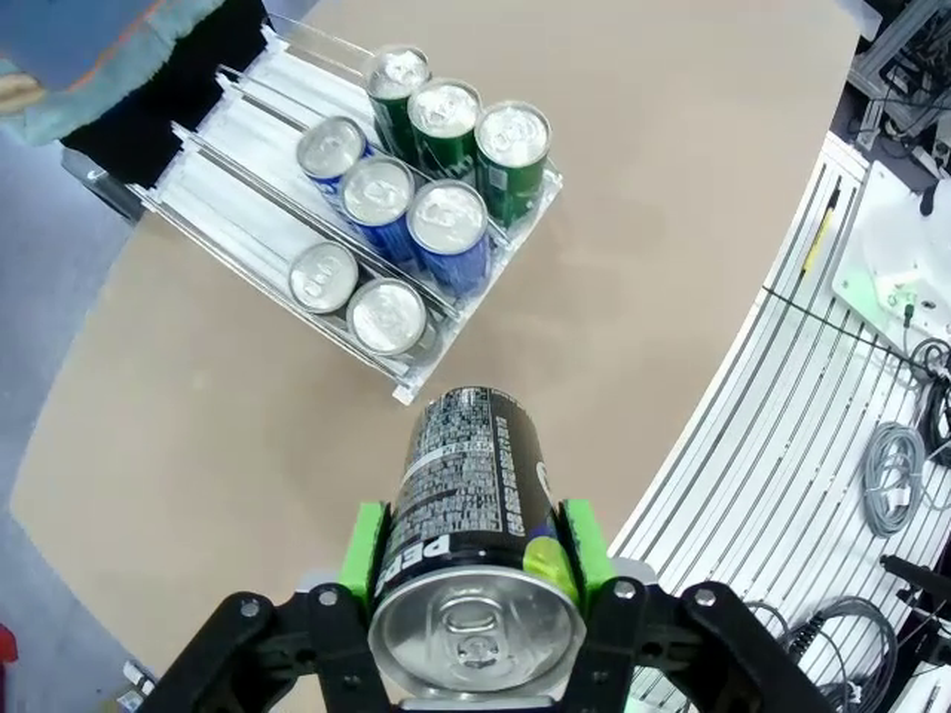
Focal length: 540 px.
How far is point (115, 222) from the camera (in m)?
1.453
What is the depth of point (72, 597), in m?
1.307
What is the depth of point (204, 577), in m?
0.461
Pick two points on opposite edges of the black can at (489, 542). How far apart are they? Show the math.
Actual size ≈ 4.1 cm
Endpoints: (387, 542), (559, 542)
Apparent size = 559 - 387 = 172 px
